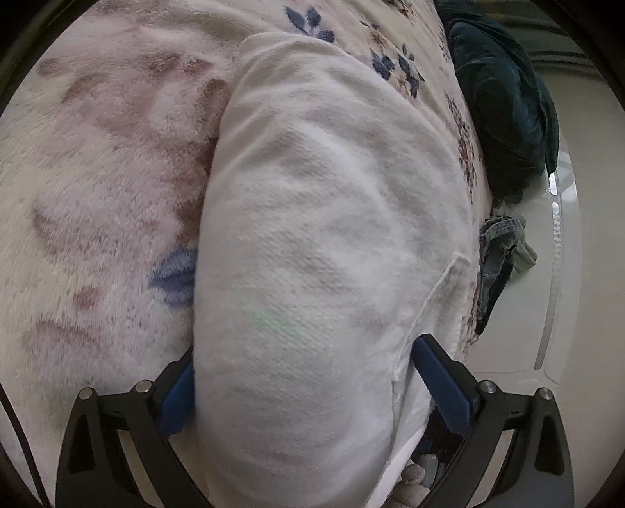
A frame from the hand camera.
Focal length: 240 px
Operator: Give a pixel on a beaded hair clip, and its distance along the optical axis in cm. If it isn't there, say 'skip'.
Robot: skip
